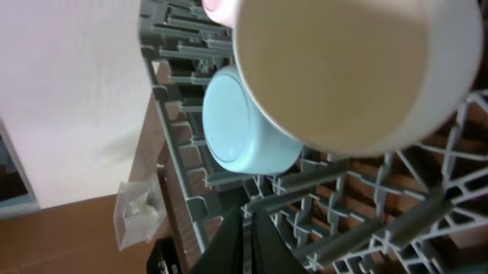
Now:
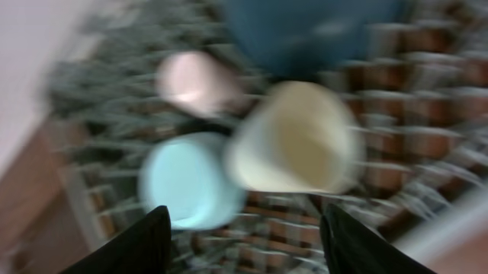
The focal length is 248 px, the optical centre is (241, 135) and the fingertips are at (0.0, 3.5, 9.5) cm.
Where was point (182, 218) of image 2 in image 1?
[230, 161]
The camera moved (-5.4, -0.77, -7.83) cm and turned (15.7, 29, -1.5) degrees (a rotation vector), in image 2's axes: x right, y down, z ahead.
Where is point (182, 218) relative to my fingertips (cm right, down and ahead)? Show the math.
Match in image 1: (230, 161)
Lens distortion: small
With the camera's turn undone = (230, 161) rotated by (-15.7, -29, 1.5) degrees = (79, 245)
Parallax in x = 79 − 182 = -103 px
Pixels from centre = 79 − 241 = -162 px
Depth = (focal length × move right − pixels from centre × move ahead) ÷ parallax = (248 × (-5.4) − (-162) × (-7.83)) ÷ (-103) = (-1339.2 − 1268.46) ÷ (-103) = -2607.66 ÷ (-103) = 25.3 cm
Right of the camera = (x − centre x) × depth ÷ focal length = (182 − 241) × 25.3 ÷ 248 = -6.0 cm
Down from the camera = (y − centre y) × depth ÷ focal length = (218 − 135) × 25.3 ÷ 248 = 8.5 cm
From the fingertips = (right, down, depth) − fingertips = (-6.0, 8.5, 25.3) − (0.0, 3.5, 9.5) = (-6.0, 5.0, 15.8) cm
Between the fingers? no
